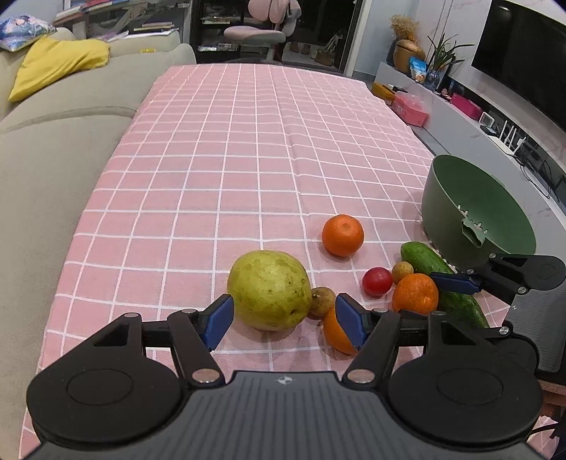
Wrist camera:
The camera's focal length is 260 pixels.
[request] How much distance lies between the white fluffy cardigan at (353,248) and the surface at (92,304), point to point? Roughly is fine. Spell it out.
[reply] No white fluffy cardigan in view.
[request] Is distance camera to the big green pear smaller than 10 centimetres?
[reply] No.
